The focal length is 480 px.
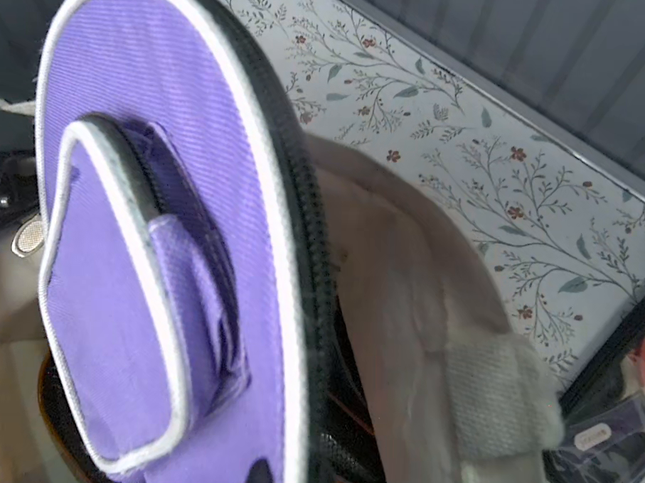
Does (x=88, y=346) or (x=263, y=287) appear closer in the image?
(x=263, y=287)

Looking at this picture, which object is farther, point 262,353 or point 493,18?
point 493,18

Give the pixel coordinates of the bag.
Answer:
(419,316)

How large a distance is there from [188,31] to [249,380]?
6.6 cm

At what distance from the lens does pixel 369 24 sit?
660mm

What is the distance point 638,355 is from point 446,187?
23.4 centimetres

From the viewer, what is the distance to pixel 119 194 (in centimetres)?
10.7

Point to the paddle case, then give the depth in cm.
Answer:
(198, 131), 9.7 cm

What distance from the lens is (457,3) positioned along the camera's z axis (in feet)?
1.94

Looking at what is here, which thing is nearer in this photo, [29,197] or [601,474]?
[29,197]

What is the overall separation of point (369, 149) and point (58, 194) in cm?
47.0

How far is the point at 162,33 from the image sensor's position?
0.10 meters

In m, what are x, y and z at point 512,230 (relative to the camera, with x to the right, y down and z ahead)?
(0.204, -0.013, 0.531)

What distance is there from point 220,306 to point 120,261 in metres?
0.03

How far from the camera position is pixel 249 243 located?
8.7 cm

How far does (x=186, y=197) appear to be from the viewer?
4.25 inches

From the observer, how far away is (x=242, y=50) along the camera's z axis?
0.273 feet

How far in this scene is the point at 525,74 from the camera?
58.6cm

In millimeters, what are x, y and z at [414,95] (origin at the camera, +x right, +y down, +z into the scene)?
(115, -175, 609)
